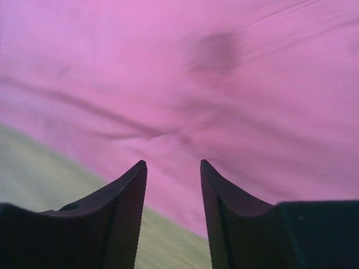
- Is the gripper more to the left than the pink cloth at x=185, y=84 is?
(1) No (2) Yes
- 2
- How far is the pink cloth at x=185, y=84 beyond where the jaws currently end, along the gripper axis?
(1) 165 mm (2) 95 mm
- 2
